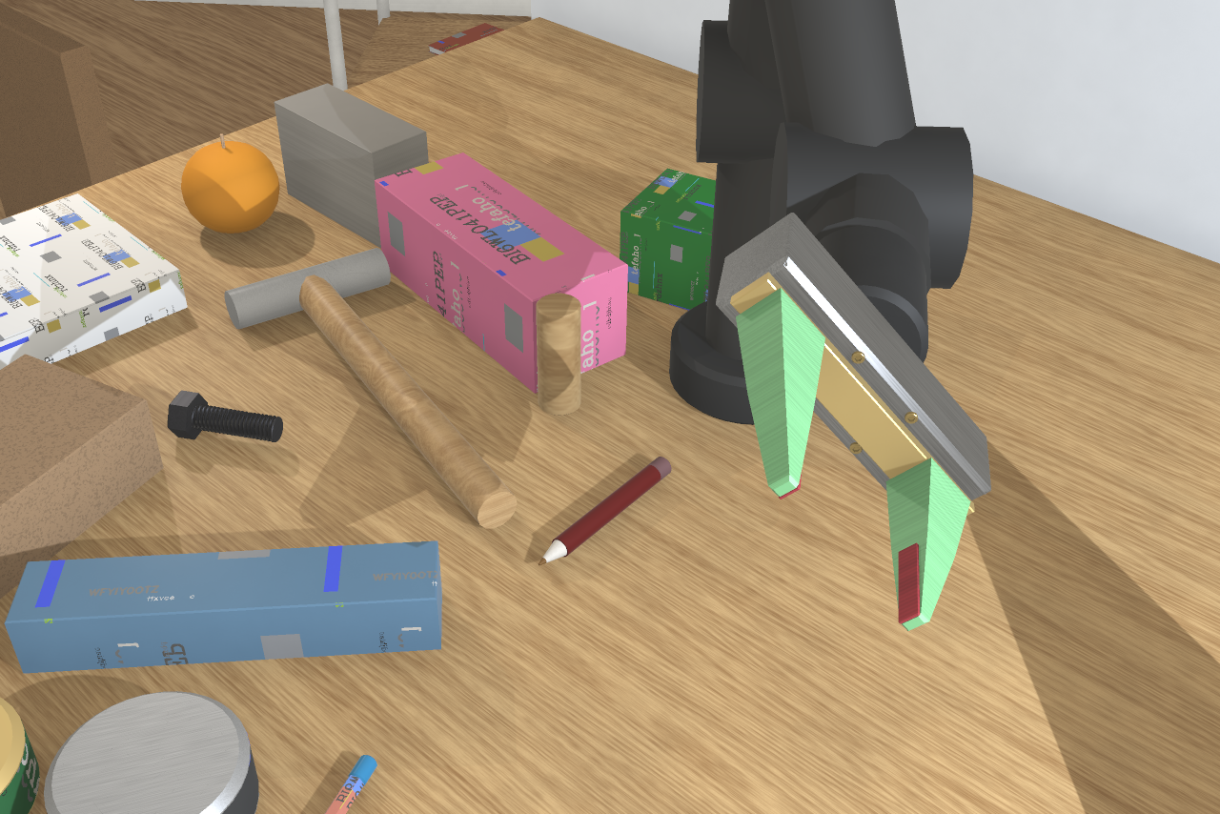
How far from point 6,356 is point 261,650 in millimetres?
313

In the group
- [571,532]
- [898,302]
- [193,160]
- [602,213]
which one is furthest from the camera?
[602,213]

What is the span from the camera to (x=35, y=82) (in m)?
2.34

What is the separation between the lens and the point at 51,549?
0.71m

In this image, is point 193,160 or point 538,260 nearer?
point 538,260

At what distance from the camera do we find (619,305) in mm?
840

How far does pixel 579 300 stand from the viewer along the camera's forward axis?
0.81 m

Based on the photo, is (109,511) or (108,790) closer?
(108,790)

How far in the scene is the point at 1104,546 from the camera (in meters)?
0.73

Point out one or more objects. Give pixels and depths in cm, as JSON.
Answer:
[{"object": "box", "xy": [498, 262], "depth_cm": 82.5}, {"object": "block", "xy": [343, 153], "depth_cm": 95.3}]

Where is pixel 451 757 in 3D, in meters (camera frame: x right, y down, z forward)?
(-0.074, 0.162, 0.609)

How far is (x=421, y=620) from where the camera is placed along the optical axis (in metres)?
0.65

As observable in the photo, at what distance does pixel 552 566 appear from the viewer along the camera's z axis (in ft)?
2.33

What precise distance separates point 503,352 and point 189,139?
246.5 centimetres

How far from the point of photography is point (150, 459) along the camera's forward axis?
756 mm

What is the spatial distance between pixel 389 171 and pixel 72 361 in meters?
0.25

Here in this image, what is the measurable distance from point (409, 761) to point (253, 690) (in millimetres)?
91

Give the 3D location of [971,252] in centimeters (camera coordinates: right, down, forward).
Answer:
(27.1, -11.6, 98.3)
